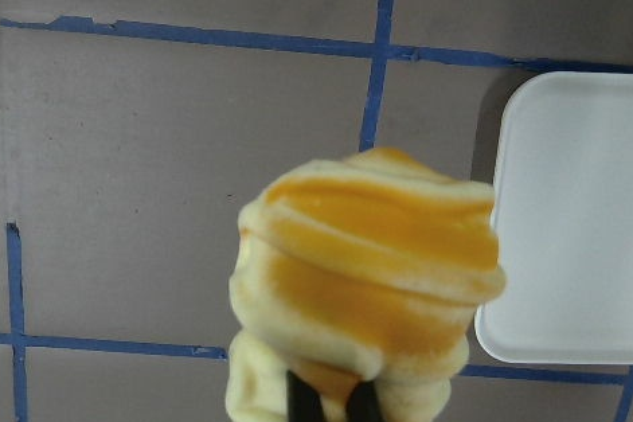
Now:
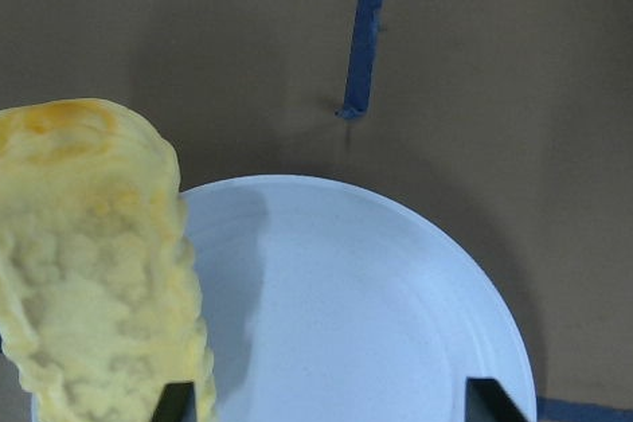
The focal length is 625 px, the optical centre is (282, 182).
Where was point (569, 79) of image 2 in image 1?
out of view
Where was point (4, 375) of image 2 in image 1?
out of view
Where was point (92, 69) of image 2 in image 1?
out of view
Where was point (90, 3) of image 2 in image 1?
out of view
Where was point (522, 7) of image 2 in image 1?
out of view
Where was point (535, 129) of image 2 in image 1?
out of view
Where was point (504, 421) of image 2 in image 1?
on the gripper
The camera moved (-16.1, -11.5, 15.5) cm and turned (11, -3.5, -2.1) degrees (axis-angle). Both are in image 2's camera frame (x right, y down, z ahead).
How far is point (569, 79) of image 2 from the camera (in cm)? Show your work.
Match in image 1: out of view, so can't triangulate
Depth by eye ≈ 24.5 cm
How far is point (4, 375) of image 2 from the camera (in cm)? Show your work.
Match in image 1: out of view, so can't triangulate
Depth by eye ≈ 27.0 cm
